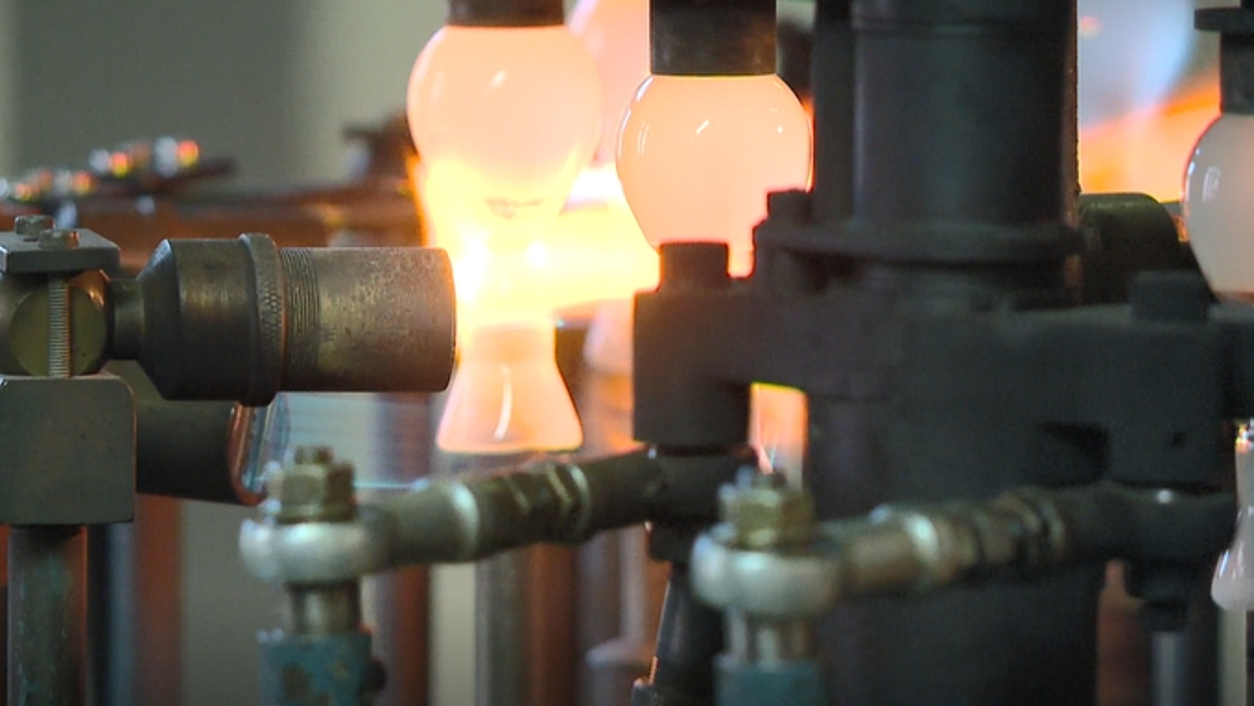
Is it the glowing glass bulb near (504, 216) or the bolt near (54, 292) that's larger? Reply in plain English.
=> the glowing glass bulb
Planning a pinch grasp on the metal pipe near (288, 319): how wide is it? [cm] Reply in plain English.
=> roughly 3.8 centimeters
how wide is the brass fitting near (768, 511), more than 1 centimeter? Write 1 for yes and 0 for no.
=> 1
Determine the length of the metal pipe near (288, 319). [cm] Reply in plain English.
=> Looks like 9.1 centimeters.
